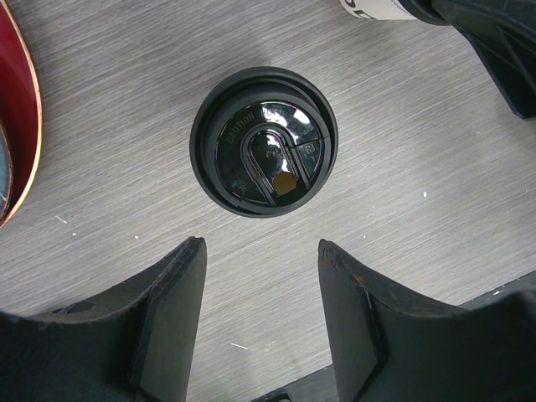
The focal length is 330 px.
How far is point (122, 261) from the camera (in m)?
0.33
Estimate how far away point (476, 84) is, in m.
0.32
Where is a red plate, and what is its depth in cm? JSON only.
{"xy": [21, 113], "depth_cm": 24.6}
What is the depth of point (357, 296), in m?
0.09
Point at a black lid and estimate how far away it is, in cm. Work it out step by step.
Pixel: (263, 140)
Edges: (263, 67), (263, 216)
Span in pixels = 216 - 67 = 149 px
True span: about 8.3 cm
Distance = focal length * true span / span in pixels = 330 * 8.3 / 149 = 18.4 cm
